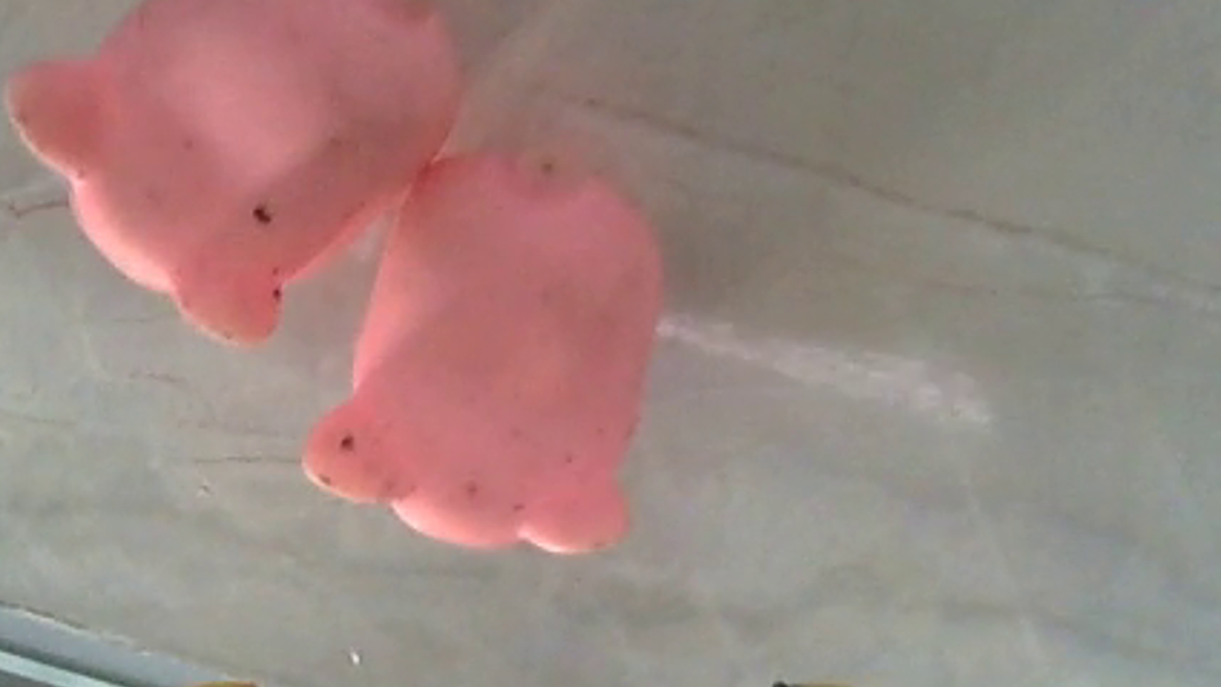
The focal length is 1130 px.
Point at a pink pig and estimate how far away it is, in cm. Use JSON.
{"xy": [257, 113], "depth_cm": 10.1}
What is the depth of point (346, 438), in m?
0.112
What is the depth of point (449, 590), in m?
0.151
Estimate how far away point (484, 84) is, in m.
0.122
